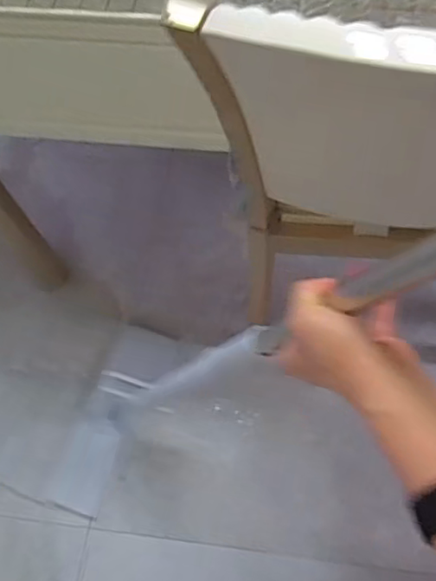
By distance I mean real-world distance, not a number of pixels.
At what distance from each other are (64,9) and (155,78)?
0.365 feet

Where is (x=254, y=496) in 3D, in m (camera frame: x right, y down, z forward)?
(0.073, 0.381, 1.140)

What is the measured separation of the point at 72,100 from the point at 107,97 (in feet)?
0.15

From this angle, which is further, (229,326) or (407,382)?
(229,326)

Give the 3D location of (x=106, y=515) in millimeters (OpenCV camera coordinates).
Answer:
(-200, 413, 1153)

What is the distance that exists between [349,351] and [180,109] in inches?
17.22

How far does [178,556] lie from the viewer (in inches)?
43.47

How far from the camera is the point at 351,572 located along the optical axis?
1.06m

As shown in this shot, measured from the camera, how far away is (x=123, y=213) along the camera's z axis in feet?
4.58

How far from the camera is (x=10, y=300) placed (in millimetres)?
1371

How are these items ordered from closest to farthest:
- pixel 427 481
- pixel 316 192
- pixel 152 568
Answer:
pixel 427 481
pixel 316 192
pixel 152 568

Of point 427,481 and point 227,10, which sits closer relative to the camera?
point 427,481

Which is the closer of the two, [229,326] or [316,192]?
[316,192]

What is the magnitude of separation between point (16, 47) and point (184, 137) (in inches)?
8.34

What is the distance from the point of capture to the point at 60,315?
53.64 inches

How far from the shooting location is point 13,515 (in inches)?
45.95

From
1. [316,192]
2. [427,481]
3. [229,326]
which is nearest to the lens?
[427,481]

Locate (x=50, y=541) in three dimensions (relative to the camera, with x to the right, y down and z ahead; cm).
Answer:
(-30.0, 45.5, 115.0)

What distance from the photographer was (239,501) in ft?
3.73

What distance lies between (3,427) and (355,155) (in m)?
0.91

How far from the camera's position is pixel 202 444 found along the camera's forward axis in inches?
46.43

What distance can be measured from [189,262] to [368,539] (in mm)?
667

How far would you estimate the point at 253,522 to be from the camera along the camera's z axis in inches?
44.10
